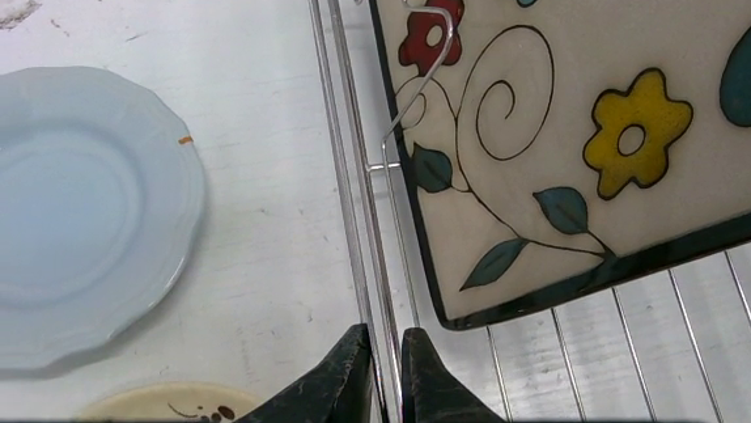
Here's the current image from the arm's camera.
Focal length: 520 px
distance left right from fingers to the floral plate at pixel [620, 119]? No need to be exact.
Roughly 7 cm right for the floral plate at pixel [620, 119].

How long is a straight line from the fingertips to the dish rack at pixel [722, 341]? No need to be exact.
The gap is 19 cm.

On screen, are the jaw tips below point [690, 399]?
No.

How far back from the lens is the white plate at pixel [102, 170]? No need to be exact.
Roughly 26 cm from the viewpoint.

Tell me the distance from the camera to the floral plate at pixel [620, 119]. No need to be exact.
14 cm or so.

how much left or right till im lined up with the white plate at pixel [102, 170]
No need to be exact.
Probably 15 cm left.

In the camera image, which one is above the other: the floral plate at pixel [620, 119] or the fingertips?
In the camera image, the floral plate at pixel [620, 119] is above the fingertips.

